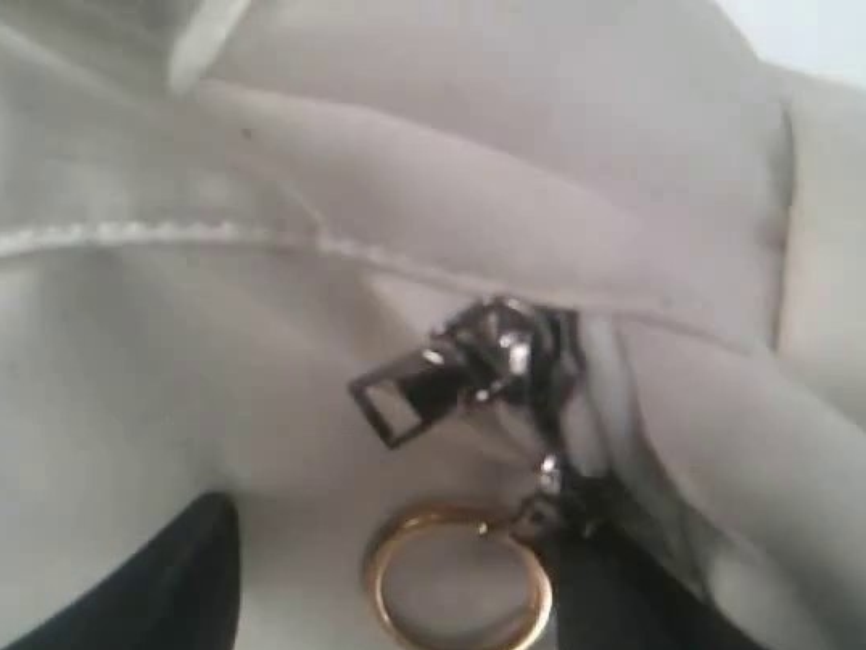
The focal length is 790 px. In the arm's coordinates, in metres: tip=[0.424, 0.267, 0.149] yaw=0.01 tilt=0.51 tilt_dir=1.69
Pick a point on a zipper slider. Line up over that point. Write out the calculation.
Zipper slider: at (470, 378)
Going straight down, the gripper lands at: (400, 565)
Offset right in the picture ≈ 0.009 m
Offset up in the picture ≈ 0.025 m
Picture right, in the arm's axes = (cos(yaw), sin(yaw)) = (cos(0.01), sin(0.01)) = (1.000, 0.010)
Picture up, in the arm's axes = (-sin(yaw), cos(yaw)) = (-0.010, 1.000)
Move = offset right × picture right + offset up × picture up = 0.009 × (1.000, 0.010) + 0.025 × (-0.010, 1.000) = (0.009, 0.025) m
New position = tip + move = (0.424, 0.267) + (0.009, 0.025) = (0.433, 0.292) m
Distance to move = √(0.009² + 0.025²) = 0.027 m
Lined up already (within 0.02 m)? 0.027 ≥ 0.02, so no
